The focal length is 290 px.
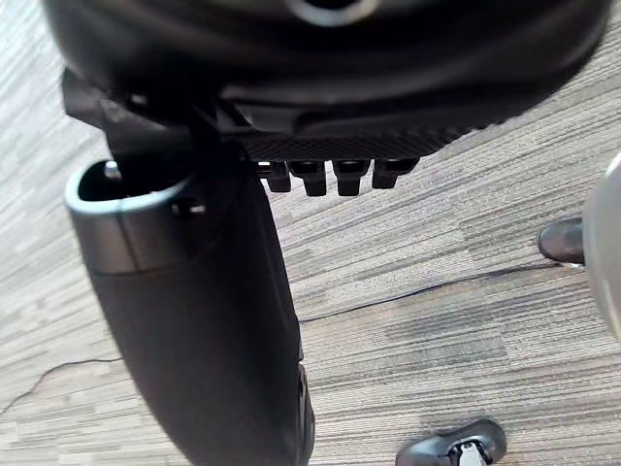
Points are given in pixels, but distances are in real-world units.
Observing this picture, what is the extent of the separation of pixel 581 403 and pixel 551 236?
0.953 ft

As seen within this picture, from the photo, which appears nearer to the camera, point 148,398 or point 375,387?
point 148,398

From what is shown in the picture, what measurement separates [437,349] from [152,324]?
2.060ft

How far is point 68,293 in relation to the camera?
3.308ft

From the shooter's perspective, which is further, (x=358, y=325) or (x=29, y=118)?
(x=29, y=118)

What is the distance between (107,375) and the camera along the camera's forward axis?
0.917 meters

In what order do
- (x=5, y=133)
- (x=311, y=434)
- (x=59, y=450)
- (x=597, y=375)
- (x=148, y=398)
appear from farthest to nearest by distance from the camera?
(x=5, y=133) → (x=59, y=450) → (x=597, y=375) → (x=311, y=434) → (x=148, y=398)

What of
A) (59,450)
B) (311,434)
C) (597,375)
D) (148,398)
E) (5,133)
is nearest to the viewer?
(148,398)

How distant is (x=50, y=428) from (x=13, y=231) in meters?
0.778

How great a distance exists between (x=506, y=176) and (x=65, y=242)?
4.399 ft

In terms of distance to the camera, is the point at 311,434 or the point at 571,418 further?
the point at 571,418

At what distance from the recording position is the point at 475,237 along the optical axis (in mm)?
561

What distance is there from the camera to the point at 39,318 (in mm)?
1063

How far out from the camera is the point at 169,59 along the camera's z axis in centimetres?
4.2

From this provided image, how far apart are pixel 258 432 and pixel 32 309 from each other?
1.491 meters

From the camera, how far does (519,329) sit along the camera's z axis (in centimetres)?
52.9

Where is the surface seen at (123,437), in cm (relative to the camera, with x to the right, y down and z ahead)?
(-58.6, 60.7, 87.8)

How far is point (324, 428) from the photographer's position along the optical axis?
0.659 m

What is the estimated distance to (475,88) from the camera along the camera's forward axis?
0.045m

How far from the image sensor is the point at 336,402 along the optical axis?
0.652 meters

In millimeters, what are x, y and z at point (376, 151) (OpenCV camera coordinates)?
(14, -19, 66)

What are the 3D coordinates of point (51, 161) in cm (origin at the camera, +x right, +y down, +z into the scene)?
(-100.1, -28.5, 109.3)

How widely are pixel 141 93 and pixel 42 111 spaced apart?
160.4 centimetres
